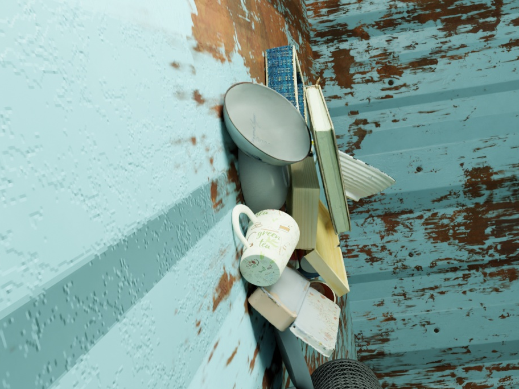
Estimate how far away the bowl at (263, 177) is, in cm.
86.6
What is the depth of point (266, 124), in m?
0.757
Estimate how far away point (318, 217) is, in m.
0.946
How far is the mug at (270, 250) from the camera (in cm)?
76.0
